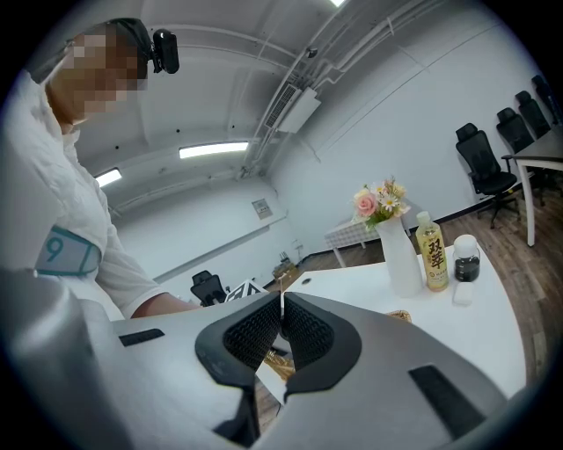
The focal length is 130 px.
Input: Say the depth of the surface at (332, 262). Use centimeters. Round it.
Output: 264 centimeters
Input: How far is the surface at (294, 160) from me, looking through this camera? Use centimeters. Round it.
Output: 302 centimeters
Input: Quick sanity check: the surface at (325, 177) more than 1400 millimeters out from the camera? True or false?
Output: true
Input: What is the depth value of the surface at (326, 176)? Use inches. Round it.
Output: 102 inches
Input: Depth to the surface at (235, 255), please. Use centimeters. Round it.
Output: 293 centimeters
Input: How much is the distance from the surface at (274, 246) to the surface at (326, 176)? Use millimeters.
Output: 2134 millimeters
